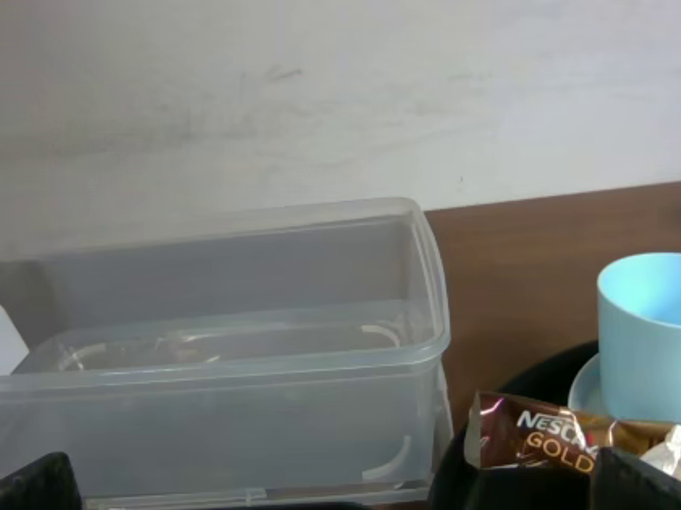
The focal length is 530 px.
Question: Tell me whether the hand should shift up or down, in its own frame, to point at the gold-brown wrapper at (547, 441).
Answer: down

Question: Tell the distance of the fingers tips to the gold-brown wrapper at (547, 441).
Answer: 19.3cm

